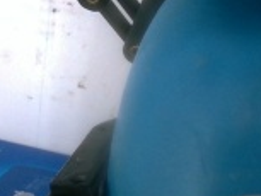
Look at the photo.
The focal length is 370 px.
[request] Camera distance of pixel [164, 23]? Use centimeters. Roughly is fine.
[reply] 8
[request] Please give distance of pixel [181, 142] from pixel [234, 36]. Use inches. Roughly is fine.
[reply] 1
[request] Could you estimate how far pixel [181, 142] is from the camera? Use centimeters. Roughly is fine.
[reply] 7
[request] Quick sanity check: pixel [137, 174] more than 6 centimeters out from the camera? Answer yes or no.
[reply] yes
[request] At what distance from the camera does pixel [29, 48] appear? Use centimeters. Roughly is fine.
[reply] 39
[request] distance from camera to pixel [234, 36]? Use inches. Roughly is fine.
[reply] 3
